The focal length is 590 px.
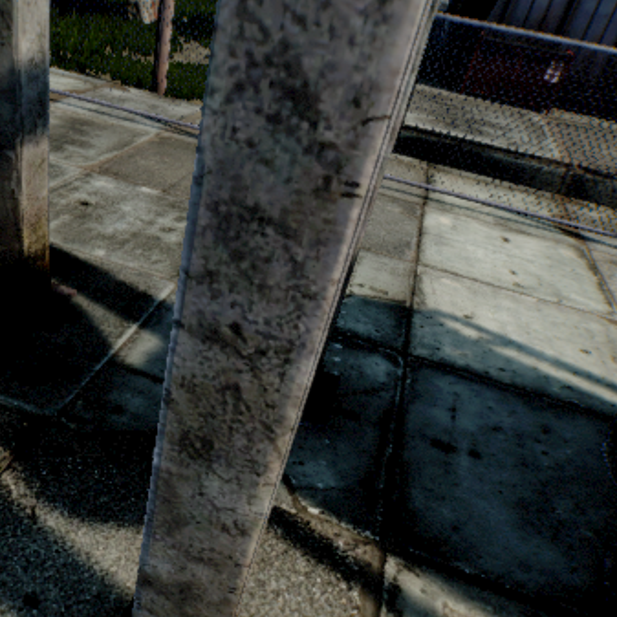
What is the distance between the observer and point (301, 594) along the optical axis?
8.97ft

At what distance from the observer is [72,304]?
4.28 meters

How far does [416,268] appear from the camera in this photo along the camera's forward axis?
6419mm

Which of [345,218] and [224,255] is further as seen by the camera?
[224,255]

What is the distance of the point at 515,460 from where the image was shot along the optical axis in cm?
405

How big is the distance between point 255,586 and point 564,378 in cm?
344

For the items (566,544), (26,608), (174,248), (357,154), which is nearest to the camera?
(357,154)

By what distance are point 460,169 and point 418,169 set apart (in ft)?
2.96

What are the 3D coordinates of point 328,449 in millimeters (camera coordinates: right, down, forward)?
(104, 880, 3655)

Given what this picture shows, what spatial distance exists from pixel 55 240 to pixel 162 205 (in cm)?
149

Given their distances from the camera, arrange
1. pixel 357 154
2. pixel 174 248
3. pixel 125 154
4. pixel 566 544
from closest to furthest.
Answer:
pixel 357 154
pixel 566 544
pixel 174 248
pixel 125 154

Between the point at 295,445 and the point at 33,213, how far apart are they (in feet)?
7.62

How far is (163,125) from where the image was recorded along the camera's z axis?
901cm

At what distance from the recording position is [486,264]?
22.8 ft

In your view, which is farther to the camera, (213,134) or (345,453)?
(345,453)

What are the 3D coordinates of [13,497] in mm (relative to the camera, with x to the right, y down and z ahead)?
(-1488, 952, 2719)

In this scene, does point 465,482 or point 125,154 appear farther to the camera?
point 125,154

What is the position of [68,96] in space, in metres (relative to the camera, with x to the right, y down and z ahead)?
(-3.74, -3.29, 8.78)

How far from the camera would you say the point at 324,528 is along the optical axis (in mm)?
3115

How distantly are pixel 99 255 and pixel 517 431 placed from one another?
363 cm

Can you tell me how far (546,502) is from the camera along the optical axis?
377 centimetres

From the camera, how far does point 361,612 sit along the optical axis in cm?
275

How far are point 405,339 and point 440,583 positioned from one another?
91.8 inches
